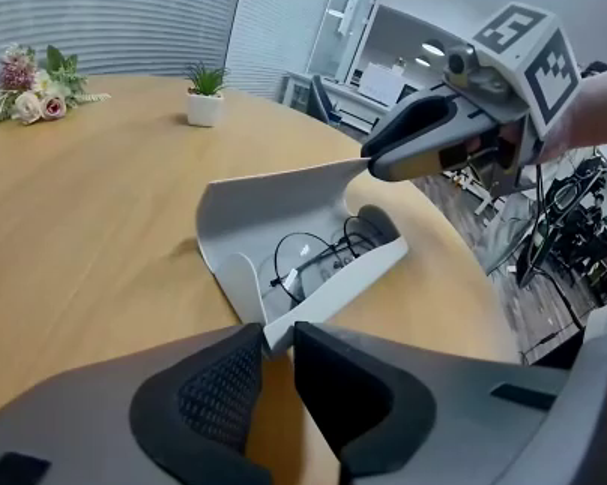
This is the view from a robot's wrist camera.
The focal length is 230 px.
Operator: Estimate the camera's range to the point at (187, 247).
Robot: ~145 mm
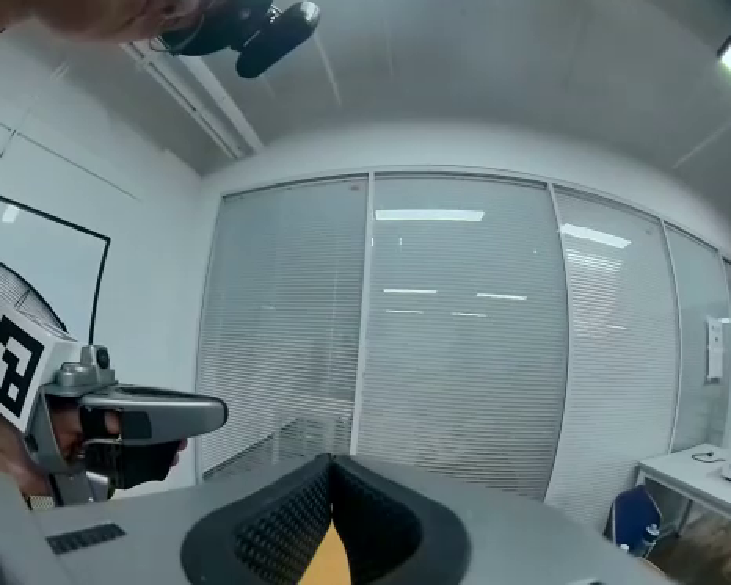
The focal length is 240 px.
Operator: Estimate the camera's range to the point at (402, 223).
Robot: ~1463 mm
